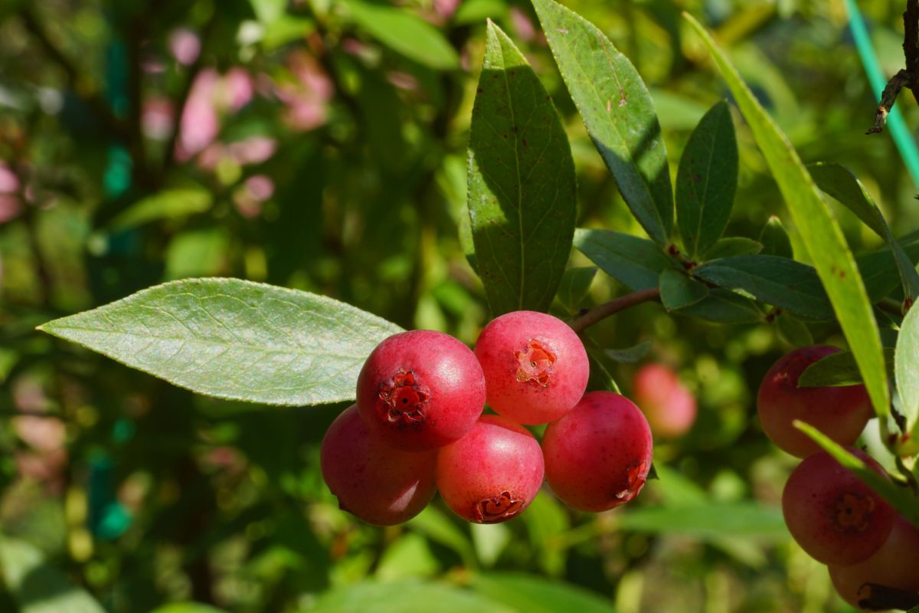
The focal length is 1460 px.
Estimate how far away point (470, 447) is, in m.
0.154
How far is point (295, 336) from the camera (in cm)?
15.9
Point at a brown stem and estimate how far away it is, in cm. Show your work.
Location: (613, 308)
Endpoints: (570, 326), (658, 290)
Size in the image = √((658 - 570)² + (326 - 290)²) = 95 px
Real size ≈ 1.1 cm
Depth = focal length · real size / size in the image = 1460 · 1.1 / 95 = 16.9 cm
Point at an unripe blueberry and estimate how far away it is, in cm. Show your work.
Location: (421, 390)
Endpoints: (358, 401), (484, 378)
Size in the image = √((484 - 358)² + (401 - 378)²) = 128 px
Real size ≈ 1.3 cm
Depth = focal length · real size / size in the image = 1460 · 1.3 / 128 = 14.8 cm
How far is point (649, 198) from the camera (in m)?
0.173
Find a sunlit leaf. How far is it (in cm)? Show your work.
Location: (813, 231)
Endpoints: (686, 14), (887, 414)
Size in the image = √((887 - 686)² + (414 - 14)²) = 448 px
Real size ≈ 4.1 cm
Depth = focal length · real size / size in the image = 1460 · 4.1 / 448 = 13.4 cm
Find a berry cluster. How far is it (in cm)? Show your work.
Location: (472, 446)
Endpoints: (323, 437), (646, 421)
Size in the image = √((646 - 323)² + (437 - 421)²) = 323 px
Real size ≈ 3.4 cm
Depth = focal length · real size / size in the image = 1460 · 3.4 / 323 = 15.4 cm
